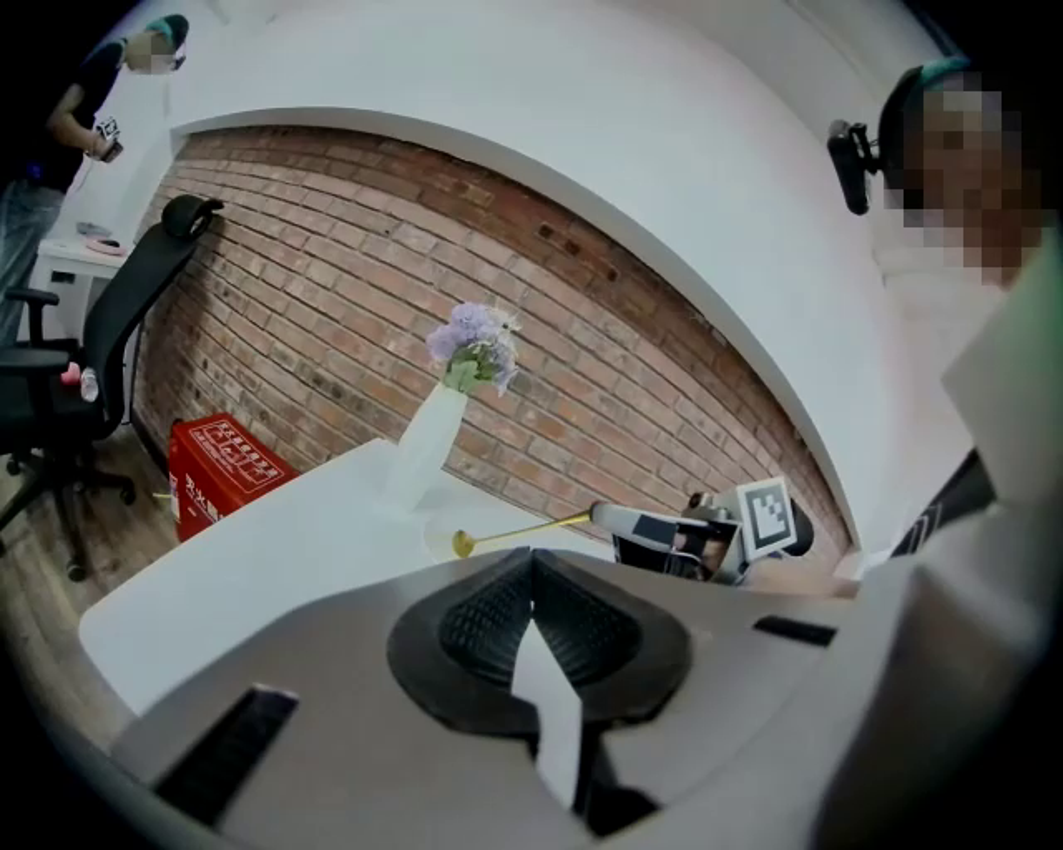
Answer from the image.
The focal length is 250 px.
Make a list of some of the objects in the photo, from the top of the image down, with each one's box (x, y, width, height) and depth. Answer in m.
purple flower bouquet: [427, 304, 91, 91]; 0.292 m
white vase: [384, 383, 84, 130]; 0.344 m

